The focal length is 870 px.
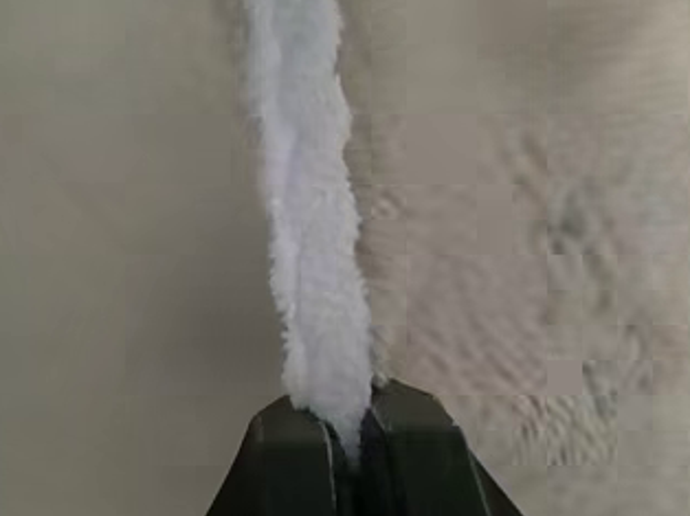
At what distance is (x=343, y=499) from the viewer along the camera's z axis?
2.93 inches

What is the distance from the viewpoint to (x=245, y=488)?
0.071m

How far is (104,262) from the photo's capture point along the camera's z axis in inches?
6.44

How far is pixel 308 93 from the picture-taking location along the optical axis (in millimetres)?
90

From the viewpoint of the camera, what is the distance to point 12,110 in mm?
171

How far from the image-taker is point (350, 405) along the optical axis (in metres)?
0.082

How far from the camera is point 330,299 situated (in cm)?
8.6

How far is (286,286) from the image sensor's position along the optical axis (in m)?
0.088
